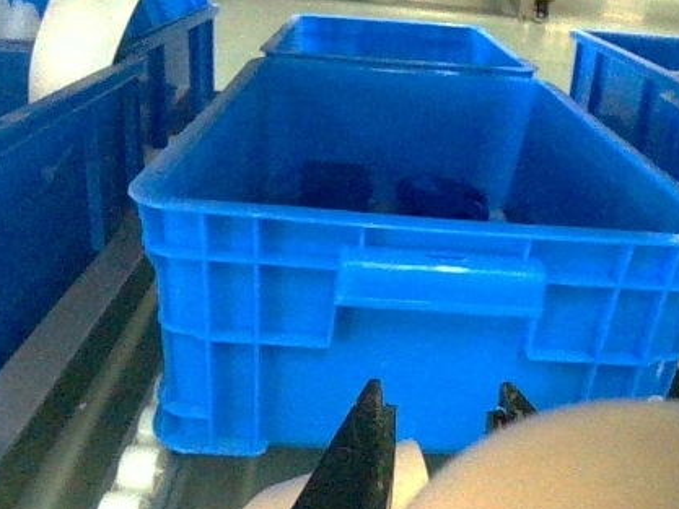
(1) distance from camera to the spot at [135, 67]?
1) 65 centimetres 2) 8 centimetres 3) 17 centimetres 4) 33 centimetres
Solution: 1) 65 centimetres
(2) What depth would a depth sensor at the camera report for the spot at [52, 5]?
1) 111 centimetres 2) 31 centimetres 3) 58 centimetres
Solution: 3) 58 centimetres
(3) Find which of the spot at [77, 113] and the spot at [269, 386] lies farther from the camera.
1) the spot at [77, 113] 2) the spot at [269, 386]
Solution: 1) the spot at [77, 113]
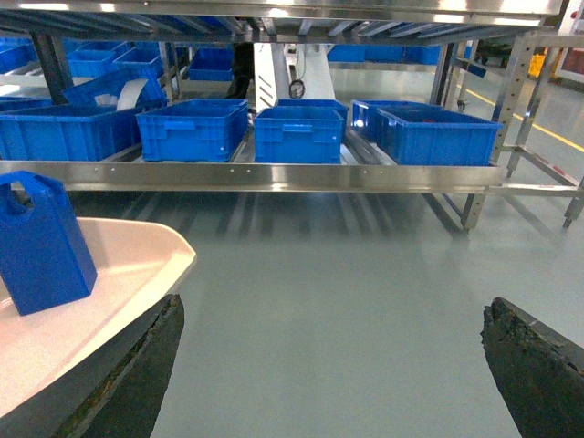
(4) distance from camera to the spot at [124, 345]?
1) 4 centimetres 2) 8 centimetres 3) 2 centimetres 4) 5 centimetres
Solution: 2) 8 centimetres
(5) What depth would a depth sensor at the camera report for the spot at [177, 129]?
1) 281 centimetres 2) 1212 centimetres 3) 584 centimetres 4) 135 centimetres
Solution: 4) 135 centimetres
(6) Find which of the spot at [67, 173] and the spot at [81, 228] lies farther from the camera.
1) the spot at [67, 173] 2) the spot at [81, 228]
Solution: 1) the spot at [67, 173]
